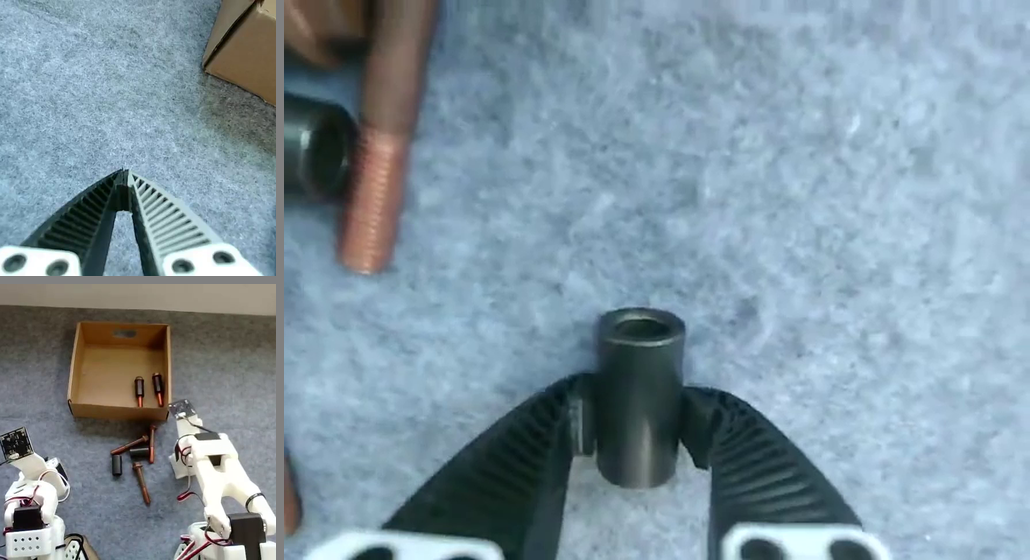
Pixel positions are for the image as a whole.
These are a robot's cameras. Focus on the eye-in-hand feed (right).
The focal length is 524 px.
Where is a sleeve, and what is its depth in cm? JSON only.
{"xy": [314, 141], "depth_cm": 9.8}
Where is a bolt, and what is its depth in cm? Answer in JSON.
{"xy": [383, 150], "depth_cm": 10.6}
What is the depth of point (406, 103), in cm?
10.5
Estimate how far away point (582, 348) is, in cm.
12.7
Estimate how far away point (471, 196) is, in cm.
11.6
